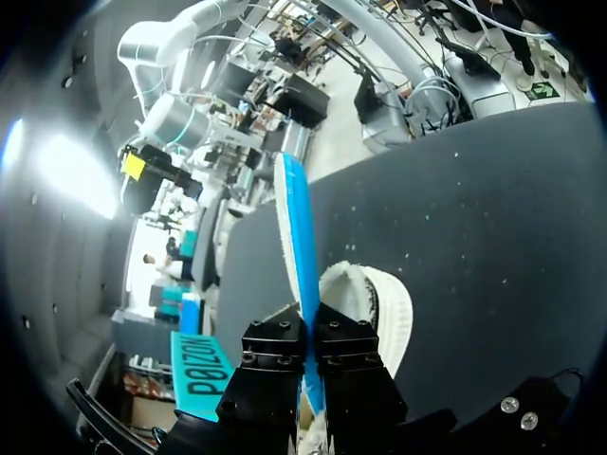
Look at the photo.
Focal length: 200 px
please estimate depth for the shoebox at 194,373
(in cm) Roughly is fine. Tell me briefly.
Roughly 30cm from the viewpoint.

Tell me which of the surface at 380,243 and the shoe at 379,303 sits nearer to the lens. Answer in a sentence.
The shoe at 379,303 is closest.

Distance, the shoebox at 194,373 to the shoe at 379,303? (in cm) Roughly is fine. Tell me briefly.
Roughly 44cm.

At what distance from the camera does the surface at 221,240 appear? (in cm) Roughly is fine. Tell me briefly.
Approximately 122cm.

The surface at 354,189 or the surface at 361,88: which one is nearer the camera? Tell me briefly.
The surface at 354,189, I think.

